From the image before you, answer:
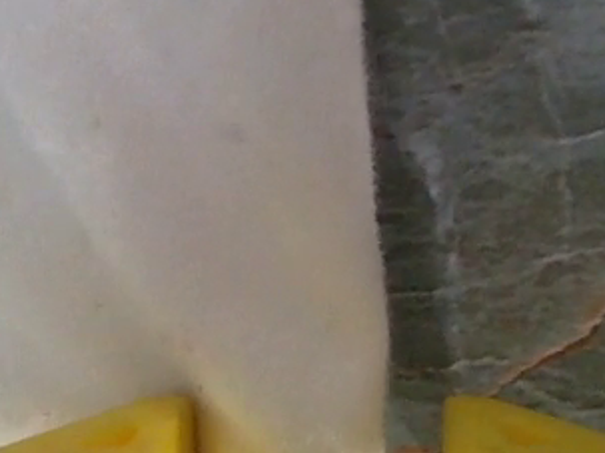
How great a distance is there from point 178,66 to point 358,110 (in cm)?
2.0

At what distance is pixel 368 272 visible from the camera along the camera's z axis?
8.8 cm

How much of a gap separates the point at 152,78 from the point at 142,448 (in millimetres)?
38

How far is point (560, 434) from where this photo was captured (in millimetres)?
80

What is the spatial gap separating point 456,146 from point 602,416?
0.121ft

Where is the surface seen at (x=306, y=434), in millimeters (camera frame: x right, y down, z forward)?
(1, 23, 92)

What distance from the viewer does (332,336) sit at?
0.090 m

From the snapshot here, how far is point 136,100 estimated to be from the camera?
0.282 ft

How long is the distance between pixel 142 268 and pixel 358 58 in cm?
3.6

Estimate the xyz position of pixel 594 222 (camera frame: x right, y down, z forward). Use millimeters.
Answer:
(31, 0, 83)

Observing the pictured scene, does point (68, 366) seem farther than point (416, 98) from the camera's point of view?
Yes

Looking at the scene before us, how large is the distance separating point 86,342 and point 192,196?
25 mm

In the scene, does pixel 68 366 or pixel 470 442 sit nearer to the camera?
pixel 470 442

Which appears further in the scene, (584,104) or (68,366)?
(68,366)

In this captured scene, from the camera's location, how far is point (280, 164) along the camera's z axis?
0.085 metres

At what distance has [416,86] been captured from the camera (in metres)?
0.080

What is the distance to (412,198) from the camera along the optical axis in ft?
0.279

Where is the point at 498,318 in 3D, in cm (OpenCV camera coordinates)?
(2.2, 1.0, 8.9)

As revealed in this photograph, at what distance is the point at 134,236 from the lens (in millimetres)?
93

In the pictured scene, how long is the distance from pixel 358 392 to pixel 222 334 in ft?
0.055

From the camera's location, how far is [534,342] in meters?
0.090
